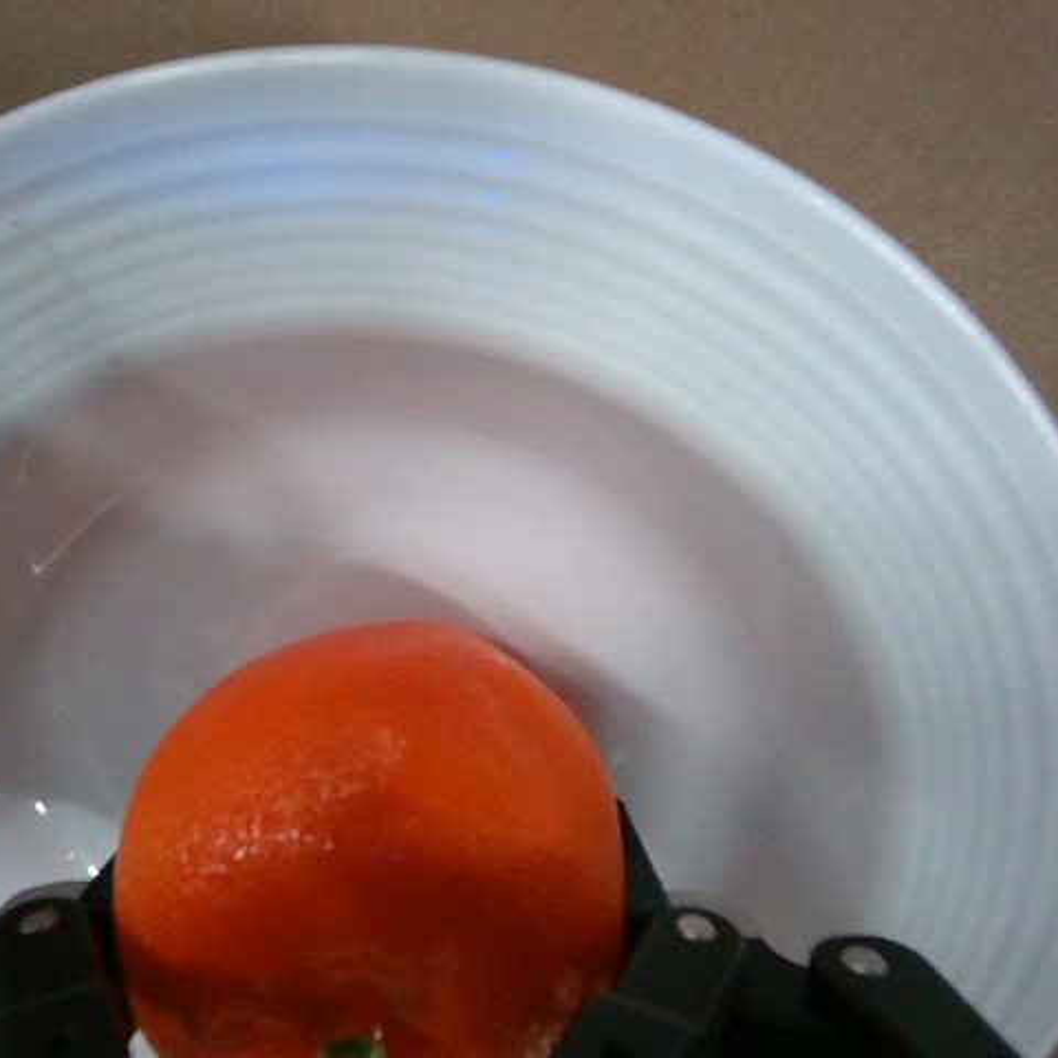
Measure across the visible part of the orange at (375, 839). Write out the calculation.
Physical span ≈ 6.6 cm
Endpoints: (122, 839), (620, 839)
Span in pixels = 620 - 122 = 498 px
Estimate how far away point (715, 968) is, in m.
0.102
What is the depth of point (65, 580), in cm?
14.6
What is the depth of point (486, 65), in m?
0.096
